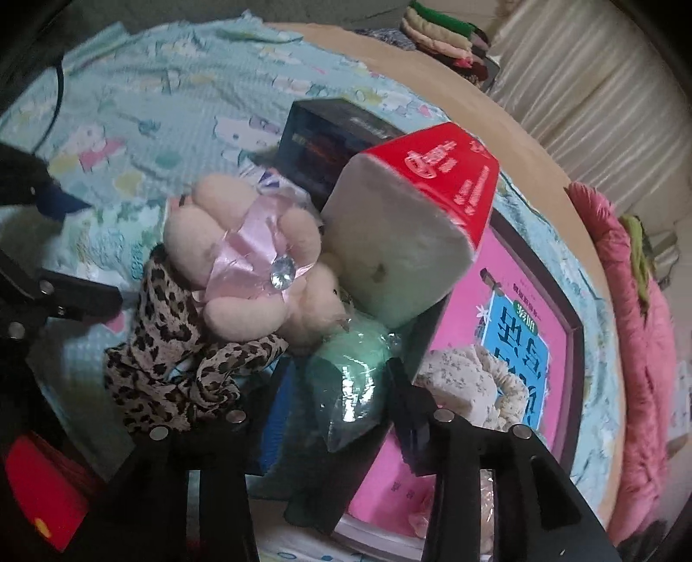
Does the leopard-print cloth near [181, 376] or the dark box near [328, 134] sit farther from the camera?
the dark box
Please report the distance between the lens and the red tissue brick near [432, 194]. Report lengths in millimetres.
102 mm
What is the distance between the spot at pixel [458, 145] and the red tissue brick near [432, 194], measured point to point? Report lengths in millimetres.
97 mm
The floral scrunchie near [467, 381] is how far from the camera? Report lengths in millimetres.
116 mm
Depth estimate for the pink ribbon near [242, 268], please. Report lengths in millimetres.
94 mm
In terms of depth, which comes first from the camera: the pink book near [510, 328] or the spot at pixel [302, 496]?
the spot at pixel [302, 496]
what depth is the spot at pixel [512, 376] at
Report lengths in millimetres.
139 mm
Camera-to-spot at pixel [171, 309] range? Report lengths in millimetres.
87 mm
